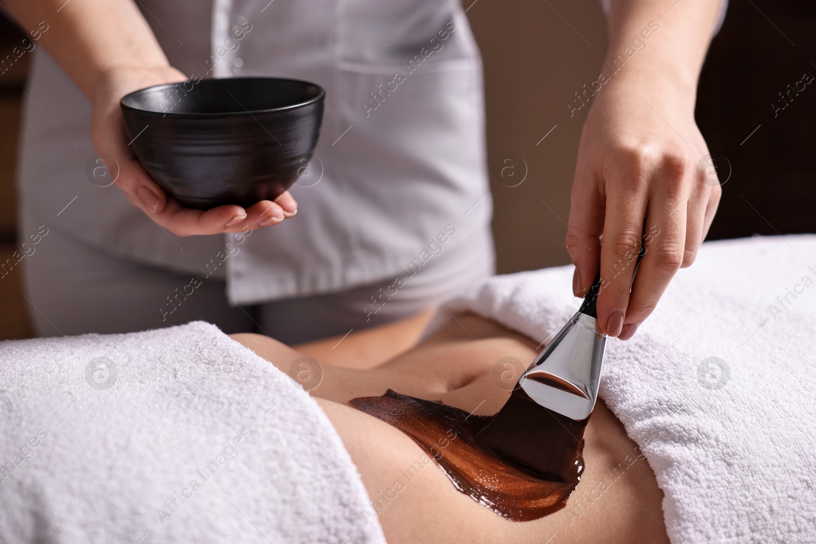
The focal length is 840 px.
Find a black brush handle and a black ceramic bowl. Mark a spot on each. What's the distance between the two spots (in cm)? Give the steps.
Black brush handle: at (596, 285), depth ≈ 50.4 cm
Black ceramic bowl: at (224, 136), depth ≈ 45.7 cm
Offset in the image plane ≈ 22.9 cm
Depth offset = 50.4 − 45.7 = 4.7 cm
Straight-line distance = √(offset in the image plane² + depth offset²) = √(22.9² + 4.7²) = 23.4 cm
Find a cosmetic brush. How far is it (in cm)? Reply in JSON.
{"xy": [553, 399], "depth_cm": 49.8}
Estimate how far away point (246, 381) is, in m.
0.45
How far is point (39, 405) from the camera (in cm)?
43.2
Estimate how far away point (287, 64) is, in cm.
67.0
